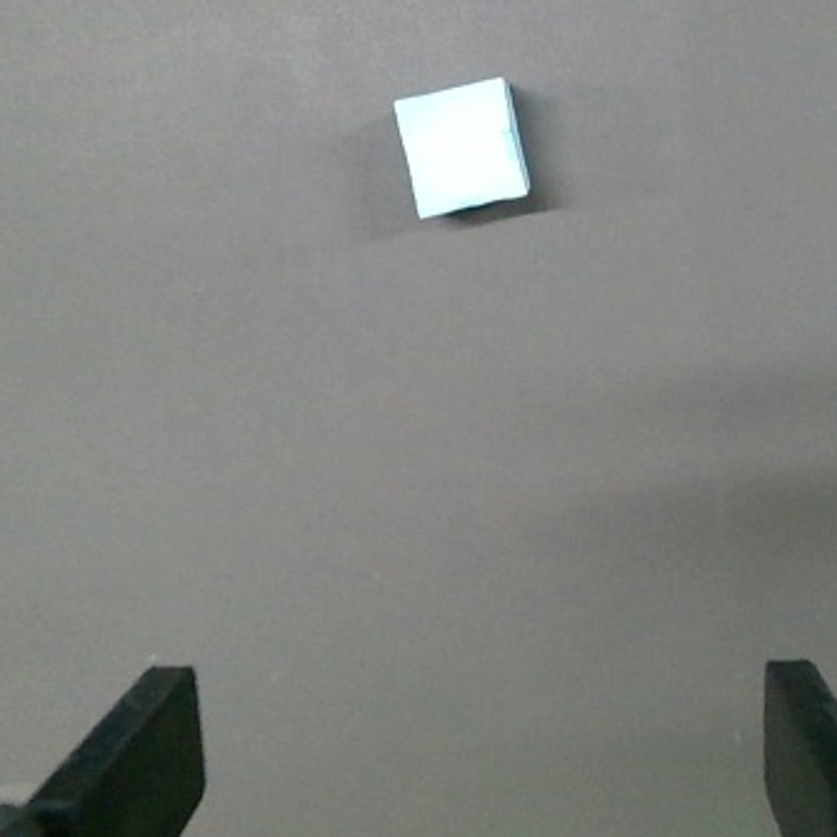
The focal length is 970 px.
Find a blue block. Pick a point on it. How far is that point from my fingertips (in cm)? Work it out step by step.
Where the fingertips would meet: pixel (486, 726), depth ≈ 16.4 cm
Blue block: pixel (463, 151), depth ≈ 51.0 cm
Forward = object depth − fingertip depth = 51.0 − 16.4 = 34.6 cm
Right of the fingertips ≈ -3.4 cm
Down from the fingertips ≈ -17.3 cm
Total distance = √(forward² + right² + down²) = √(34.6² + (-3.4)² + (-17.3)²) = 38.8 cm
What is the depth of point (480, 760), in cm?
64.0
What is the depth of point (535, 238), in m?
0.567
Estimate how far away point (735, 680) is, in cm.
62.3
